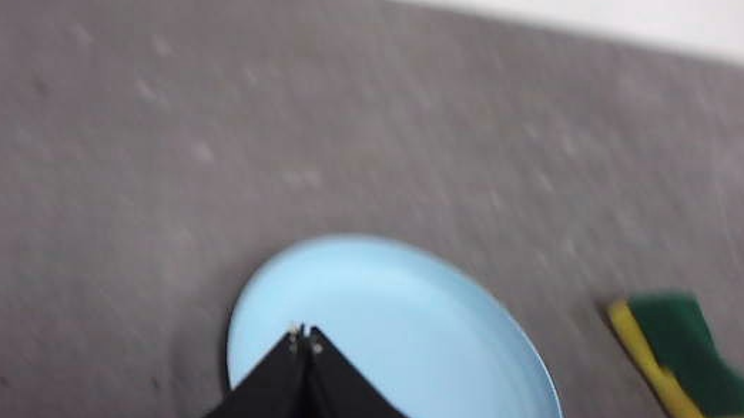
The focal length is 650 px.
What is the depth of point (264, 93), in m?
0.562
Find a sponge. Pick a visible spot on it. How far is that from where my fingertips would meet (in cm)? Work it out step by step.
Where the fingertips would meet: pixel (304, 348), depth: about 13.3 cm
Sponge: pixel (662, 330), depth: about 46.3 cm
Forward = object depth - fingertip depth = 46.3 - 13.3 = 33.0 cm
Right of the fingertips: about 25.5 cm
Down from the fingertips: about 5.3 cm
Distance = sqrt(forward^2 + right^2 + down^2) = sqrt(33.0^2 + 25.5^2 + 5.3^2) = 42.0 cm
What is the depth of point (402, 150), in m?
0.566
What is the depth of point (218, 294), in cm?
39.7
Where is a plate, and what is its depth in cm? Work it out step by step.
Location: (428, 337)
Edges: (243, 291), (557, 395)
Apparent size = sqrt((557 - 243)^2 + (395 - 291)^2) = 331 px
True size: about 20.7 cm
Distance from the camera = focal length * true size / apparent size = 650 * 20.7 / 331 = 40.6 cm
